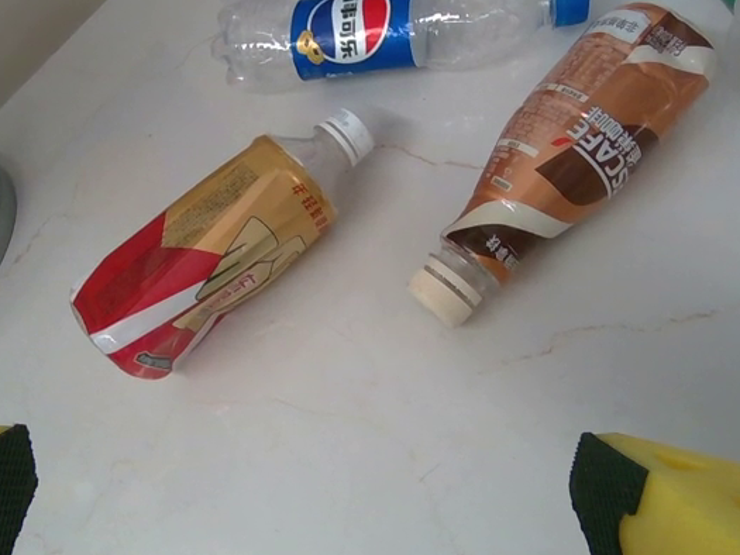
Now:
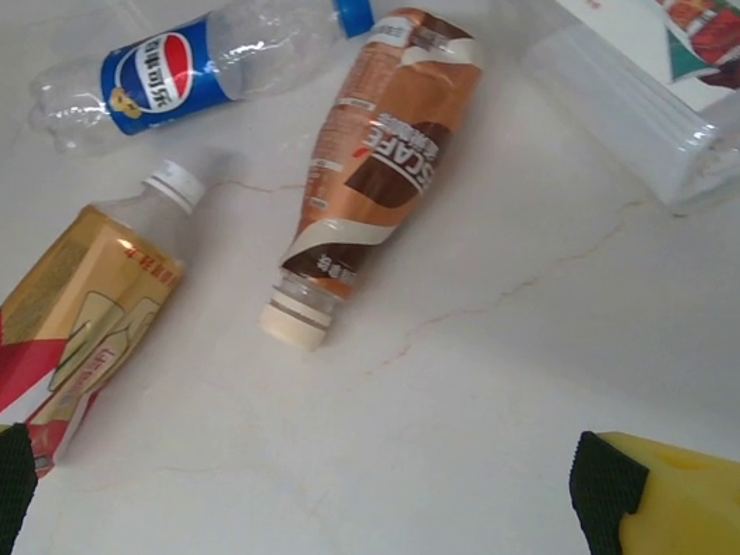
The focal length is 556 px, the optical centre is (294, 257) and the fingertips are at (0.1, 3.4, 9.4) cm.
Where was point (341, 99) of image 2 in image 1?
[550, 84]
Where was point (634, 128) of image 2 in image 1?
out of view
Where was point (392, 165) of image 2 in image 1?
[591, 162]
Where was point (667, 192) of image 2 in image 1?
out of view
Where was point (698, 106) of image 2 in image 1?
out of view
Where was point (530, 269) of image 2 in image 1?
[710, 302]
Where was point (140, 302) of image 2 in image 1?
[293, 238]
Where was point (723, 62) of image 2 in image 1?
out of view
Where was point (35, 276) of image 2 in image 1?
[203, 190]
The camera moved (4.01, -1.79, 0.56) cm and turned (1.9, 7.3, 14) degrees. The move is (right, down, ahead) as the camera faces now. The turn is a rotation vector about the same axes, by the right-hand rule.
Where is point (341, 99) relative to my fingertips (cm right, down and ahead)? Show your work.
Match in image 1: (550, 84)
Lens distortion: small
With the camera's turn undone = (550, 84) rotated by (-1.9, -7.3, -14) degrees = (423, 66)
Parallax in x = 423 - 341 = 82 px
Pixels from centre = 423 - 294 = 129 px
Depth = (focal length * move right - pixels from centre * move ahead) / parallax = (556 * 4.01 - 129 * 0.56) / 82 = (2229.56 - 72.24) / 82 = 2157.32 / 82 = 26.3 cm
Right of the camera = (x - centre x) * depth / focal length = (341 - 294) * 26.3 / 556 = 2.2 cm
Down from the camera = (y - centre y) * depth / focal length = (99 - 257) * 26.3 / 556 = -7.5 cm
From the fingertips = (right, down, depth) - fingertips = (2.2, -7.5, 26.3) - (0.1, 3.4, 9.4) = (2.1, -10.9, 16.9) cm
Would closing now pinch that exact spot? no
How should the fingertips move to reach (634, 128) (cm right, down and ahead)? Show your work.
Match in image 1: out of view, so can't triangulate
Estimated depth: about 20.8 cm
Right of the camera: about 12.9 cm
Down from the camera: about -4.9 cm
From the fingertips = (right, down, depth) - fingertips = (12.9, -4.9, 20.8) - (0.1, 3.4, 9.4) = (12.8, -8.3, 11.4) cm
Would closing now pinch that exact spot? no
